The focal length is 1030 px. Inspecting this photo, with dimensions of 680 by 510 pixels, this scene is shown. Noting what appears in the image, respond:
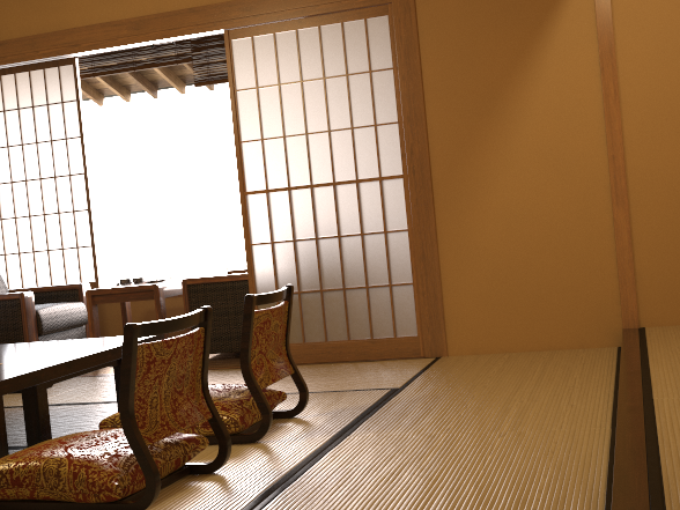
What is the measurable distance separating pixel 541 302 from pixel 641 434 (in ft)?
8.32

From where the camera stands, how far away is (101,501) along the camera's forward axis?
2915mm

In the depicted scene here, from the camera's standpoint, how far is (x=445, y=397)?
433cm

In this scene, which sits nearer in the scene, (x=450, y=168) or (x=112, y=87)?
(x=450, y=168)

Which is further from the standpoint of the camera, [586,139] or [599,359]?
[586,139]

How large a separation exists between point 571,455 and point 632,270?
2364 mm

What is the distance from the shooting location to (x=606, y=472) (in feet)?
9.49

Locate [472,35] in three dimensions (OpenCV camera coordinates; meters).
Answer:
(0.70, -1.16, 5.45)

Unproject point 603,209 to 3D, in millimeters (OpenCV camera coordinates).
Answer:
(1356, -232, 5325)

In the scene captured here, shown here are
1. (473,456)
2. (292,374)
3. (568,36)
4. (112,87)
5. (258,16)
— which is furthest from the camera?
(112,87)

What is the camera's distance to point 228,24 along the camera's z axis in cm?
582

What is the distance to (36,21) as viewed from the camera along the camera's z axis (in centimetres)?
615

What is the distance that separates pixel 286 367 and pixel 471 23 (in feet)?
7.74

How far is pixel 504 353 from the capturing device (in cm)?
549

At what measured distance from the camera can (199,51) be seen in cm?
774

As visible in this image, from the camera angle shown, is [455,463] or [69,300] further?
[69,300]

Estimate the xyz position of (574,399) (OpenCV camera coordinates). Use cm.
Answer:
(91, 57, 403)

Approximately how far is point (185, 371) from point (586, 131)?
2.96 m

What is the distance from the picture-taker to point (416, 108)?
555cm

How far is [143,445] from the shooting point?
9.47 ft

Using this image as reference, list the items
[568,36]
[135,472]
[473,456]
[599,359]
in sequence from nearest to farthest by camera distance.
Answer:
[135,472]
[473,456]
[599,359]
[568,36]

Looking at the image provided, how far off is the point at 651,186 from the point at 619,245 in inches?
13.3

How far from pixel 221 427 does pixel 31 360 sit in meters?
1.08
